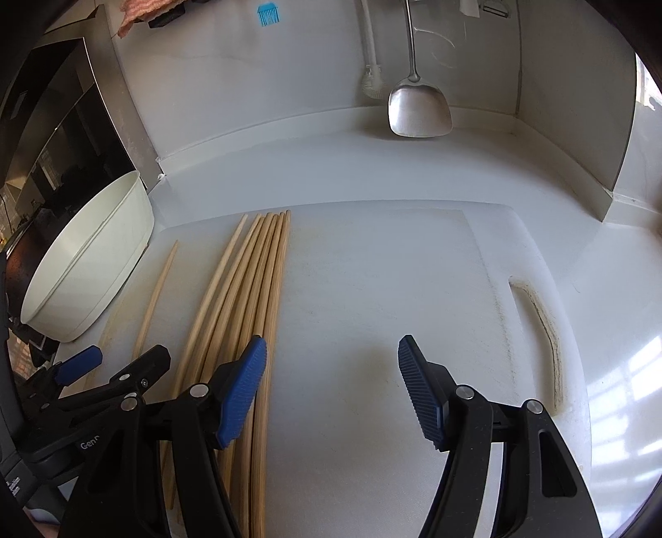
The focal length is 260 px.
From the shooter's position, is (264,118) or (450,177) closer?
(450,177)

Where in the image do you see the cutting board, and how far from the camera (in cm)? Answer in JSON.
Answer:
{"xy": [372, 290], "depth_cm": 15.8}

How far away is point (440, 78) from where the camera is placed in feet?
0.976

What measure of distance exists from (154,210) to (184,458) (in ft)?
1.364

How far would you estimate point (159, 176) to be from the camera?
0.434m

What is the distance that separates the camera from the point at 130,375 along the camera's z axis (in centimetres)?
9.6

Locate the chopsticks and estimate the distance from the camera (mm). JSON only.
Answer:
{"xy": [248, 299], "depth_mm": 163}

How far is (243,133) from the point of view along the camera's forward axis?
1.291ft

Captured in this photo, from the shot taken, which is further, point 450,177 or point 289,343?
point 450,177

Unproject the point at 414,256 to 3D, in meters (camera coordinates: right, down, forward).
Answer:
(0.057, -0.017, 0.169)

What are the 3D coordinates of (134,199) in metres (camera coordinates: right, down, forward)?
(-0.236, -0.098, 0.223)

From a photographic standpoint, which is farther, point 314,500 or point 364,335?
point 364,335

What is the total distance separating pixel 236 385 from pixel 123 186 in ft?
1.418

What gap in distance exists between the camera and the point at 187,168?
0.426m

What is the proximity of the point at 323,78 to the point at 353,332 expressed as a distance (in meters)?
0.408

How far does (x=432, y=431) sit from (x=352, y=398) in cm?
5.7

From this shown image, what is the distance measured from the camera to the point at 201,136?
0.397 metres

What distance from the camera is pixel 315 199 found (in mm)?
245

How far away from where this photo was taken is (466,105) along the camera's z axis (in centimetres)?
32.6
